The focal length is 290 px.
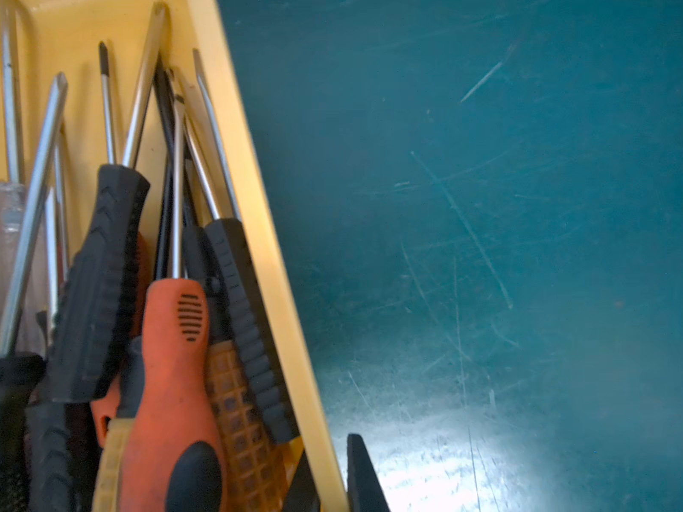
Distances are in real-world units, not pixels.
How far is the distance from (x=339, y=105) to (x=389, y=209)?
4.7 centimetres

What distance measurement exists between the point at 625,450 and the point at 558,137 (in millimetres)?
137

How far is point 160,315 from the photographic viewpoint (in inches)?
2.97

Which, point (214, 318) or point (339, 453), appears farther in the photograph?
point (339, 453)

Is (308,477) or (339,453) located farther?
(339,453)

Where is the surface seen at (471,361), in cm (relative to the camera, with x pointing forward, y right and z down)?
(12.8, 5.8, 4.4)

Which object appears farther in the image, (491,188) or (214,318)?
(491,188)

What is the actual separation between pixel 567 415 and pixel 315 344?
0.388 ft

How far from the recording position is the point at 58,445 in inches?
2.90

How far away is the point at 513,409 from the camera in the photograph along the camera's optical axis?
12.9cm

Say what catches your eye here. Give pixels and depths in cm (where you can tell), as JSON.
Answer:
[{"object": "screwdrivers", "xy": [174, 355], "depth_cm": 7.3}, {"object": "yellow storage box", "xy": [266, 249]}]

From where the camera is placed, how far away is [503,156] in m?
0.128

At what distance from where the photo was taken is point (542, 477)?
5.13 inches

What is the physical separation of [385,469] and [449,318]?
0.069 metres

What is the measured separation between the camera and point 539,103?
128mm

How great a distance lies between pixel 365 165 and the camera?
12.5 centimetres

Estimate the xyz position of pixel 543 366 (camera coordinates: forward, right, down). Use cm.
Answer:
(13.0, 9.1, 4.7)

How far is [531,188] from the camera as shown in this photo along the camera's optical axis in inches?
5.06
